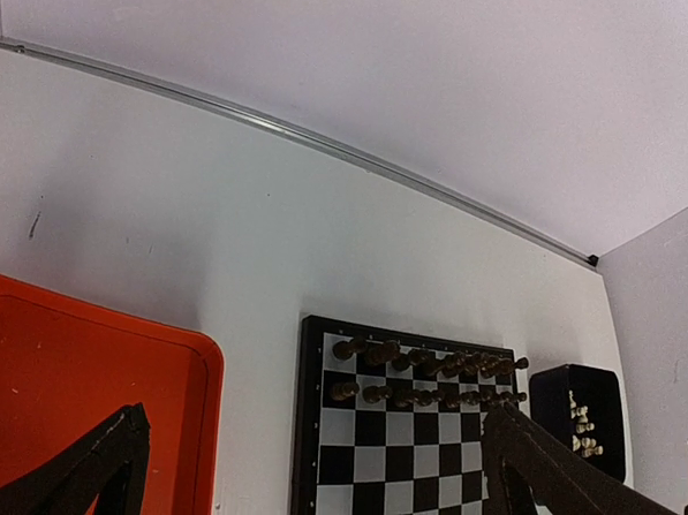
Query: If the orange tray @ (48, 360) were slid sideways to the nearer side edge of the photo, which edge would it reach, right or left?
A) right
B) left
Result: B
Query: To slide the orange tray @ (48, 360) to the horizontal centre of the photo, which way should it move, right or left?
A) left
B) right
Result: B
